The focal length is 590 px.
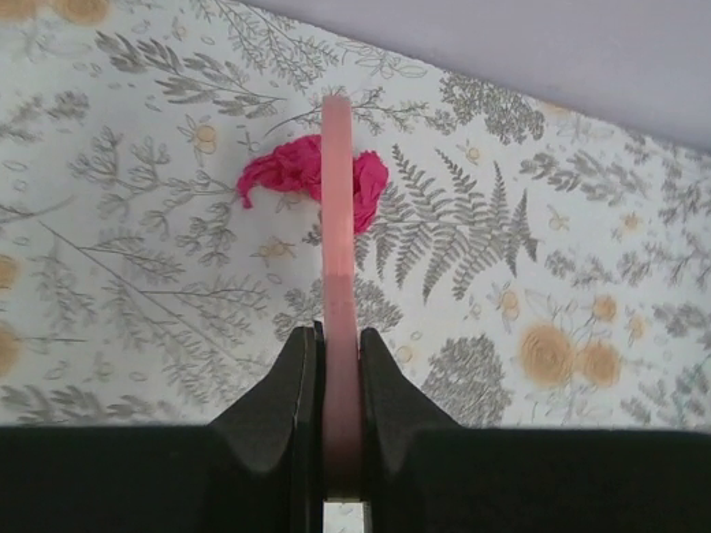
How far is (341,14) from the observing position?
36.9 cm

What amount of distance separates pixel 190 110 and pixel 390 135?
124 millimetres

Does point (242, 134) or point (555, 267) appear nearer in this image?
point (242, 134)

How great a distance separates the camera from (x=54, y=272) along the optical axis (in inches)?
11.93

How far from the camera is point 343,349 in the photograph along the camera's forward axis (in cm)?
11.9

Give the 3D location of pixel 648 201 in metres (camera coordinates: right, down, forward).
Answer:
(0.214, -0.048, 0.429)

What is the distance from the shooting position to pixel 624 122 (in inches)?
17.35

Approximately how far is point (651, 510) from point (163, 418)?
0.993 ft

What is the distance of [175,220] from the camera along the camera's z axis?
32.7 cm

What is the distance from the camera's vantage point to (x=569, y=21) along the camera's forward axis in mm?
347

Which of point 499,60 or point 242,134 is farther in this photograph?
point 499,60

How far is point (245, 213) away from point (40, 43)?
0.490 feet

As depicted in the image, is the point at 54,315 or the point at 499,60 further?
the point at 499,60

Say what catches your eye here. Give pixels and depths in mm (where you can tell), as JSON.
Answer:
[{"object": "thin pink blade", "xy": [337, 241]}, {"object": "crumpled magenta scrap", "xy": [294, 174], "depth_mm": 346}]

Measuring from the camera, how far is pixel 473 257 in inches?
14.83

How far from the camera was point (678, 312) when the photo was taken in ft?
1.36

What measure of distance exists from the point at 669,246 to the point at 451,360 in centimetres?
19.5

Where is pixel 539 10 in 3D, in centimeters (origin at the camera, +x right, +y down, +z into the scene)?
(10.8, -15.0, 34.2)
